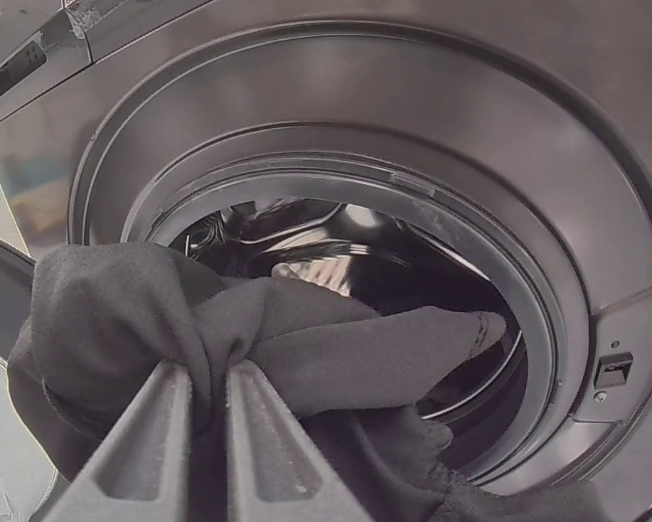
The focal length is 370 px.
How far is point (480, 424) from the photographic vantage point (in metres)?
0.31

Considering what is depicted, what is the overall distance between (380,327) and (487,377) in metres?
0.29

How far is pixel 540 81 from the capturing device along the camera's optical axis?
0.14 m

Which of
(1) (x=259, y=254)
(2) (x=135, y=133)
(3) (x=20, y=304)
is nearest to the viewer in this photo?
(2) (x=135, y=133)

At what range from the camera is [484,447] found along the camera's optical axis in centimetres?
28.0

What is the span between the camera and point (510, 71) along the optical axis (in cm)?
14.4

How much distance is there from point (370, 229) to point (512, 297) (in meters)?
0.33

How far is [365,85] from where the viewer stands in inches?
6.38

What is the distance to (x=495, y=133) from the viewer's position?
163 mm

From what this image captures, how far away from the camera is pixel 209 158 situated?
20.5 centimetres

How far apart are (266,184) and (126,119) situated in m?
0.10

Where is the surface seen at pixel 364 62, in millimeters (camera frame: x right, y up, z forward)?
(22, 87, 155)

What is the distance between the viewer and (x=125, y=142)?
0.21m

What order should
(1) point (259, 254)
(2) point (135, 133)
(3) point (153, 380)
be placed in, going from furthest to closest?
(1) point (259, 254)
(2) point (135, 133)
(3) point (153, 380)

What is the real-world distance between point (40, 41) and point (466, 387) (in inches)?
18.20

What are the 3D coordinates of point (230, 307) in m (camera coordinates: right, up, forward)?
(-0.021, -0.011, 0.084)

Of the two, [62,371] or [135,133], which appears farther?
[135,133]

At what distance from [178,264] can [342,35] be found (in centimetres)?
12.6

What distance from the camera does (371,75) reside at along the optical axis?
0.519 feet

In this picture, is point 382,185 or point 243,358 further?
point 382,185

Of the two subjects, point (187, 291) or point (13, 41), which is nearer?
point (187, 291)

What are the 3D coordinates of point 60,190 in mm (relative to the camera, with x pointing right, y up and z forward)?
(-214, 49, 247)

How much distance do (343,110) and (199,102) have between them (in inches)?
3.18
